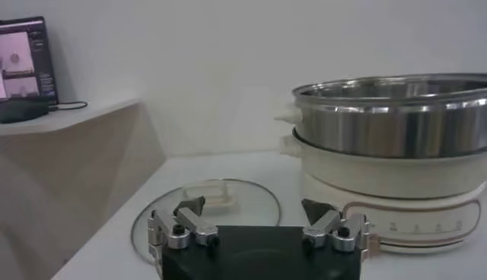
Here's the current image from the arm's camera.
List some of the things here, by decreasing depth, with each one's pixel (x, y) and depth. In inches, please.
computer monitor: [27, 68]; 30.3 in
black computer mouse: [17, 110]; 20.6 in
glass pot lid: [228, 202]; 19.8 in
white electric cooker: [409, 211]; 12.7 in
stainless steel steamer pot: [430, 116]; 10.8 in

